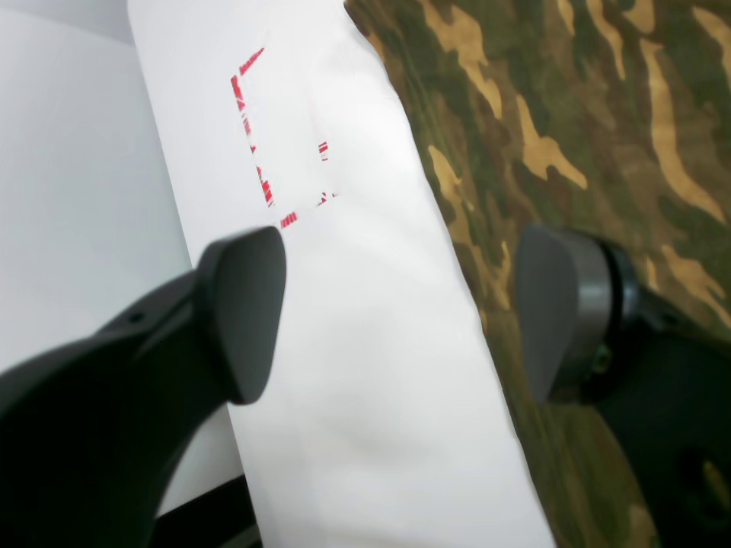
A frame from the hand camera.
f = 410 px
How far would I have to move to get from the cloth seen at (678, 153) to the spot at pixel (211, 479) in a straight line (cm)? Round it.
It comes to 56 centimeters.

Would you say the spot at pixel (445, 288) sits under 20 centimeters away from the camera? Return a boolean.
False

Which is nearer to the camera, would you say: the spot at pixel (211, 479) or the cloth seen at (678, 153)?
The closer one is the cloth seen at (678, 153).

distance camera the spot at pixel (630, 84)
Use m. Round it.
Somewhere near 0.18 meters.

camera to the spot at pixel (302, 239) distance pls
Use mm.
Somewhere near 353 millimeters.

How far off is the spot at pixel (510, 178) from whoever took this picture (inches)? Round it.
9 inches from the camera.

